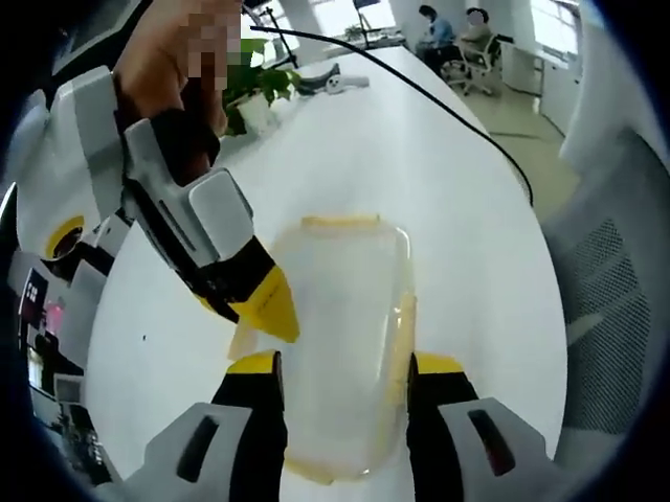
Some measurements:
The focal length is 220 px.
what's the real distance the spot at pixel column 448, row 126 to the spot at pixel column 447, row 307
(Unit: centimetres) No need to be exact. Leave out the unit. 32
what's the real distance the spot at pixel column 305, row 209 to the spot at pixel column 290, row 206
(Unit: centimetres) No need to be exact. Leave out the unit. 3
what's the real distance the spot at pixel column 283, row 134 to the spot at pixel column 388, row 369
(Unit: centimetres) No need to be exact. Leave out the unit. 52
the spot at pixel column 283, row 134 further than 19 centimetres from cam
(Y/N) Y
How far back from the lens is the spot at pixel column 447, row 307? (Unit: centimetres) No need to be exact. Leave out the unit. 17
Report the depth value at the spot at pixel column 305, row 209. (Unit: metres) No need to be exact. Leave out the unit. 0.29
